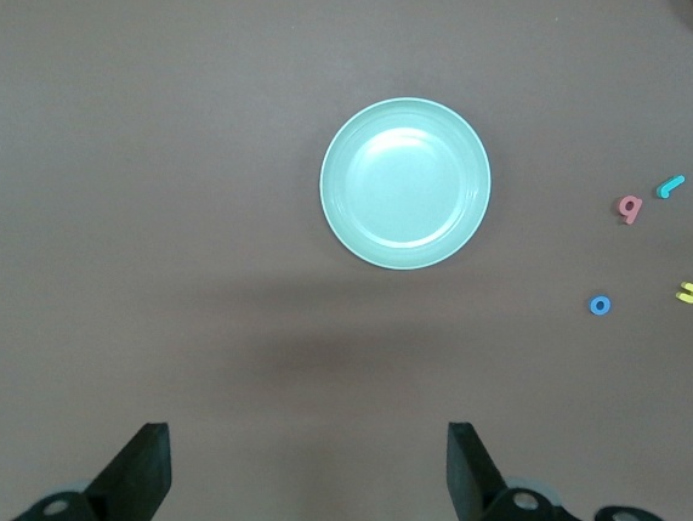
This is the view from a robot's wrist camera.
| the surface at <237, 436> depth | 62.8 cm |
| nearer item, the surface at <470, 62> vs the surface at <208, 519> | The surface at <470, 62> |
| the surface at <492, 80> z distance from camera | 54.8 cm |
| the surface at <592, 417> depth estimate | 62.4 cm |
